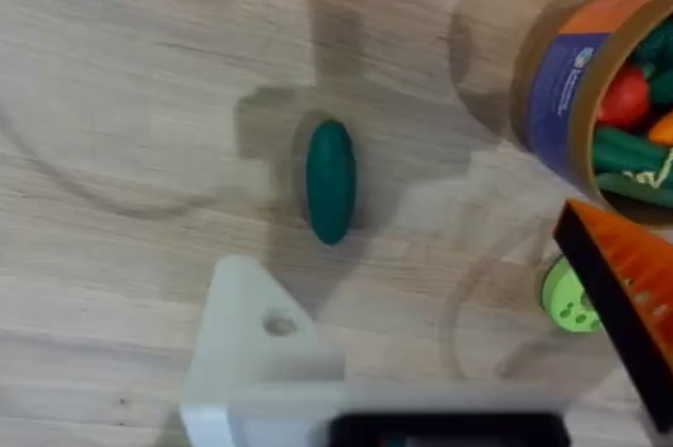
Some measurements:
What's your best estimate of how long the dark green vegetable is?
=> Roughly 8.6 cm.
Depth to the orange bucket, please.
=> Roughly 26.3 cm.
the dark green vegetable how wide
=> Roughly 3.6 cm.
what is distance between the orange bucket @ (574, 84) and the dark green vegetable @ (330, 180)
=> Roughly 15.4 cm.
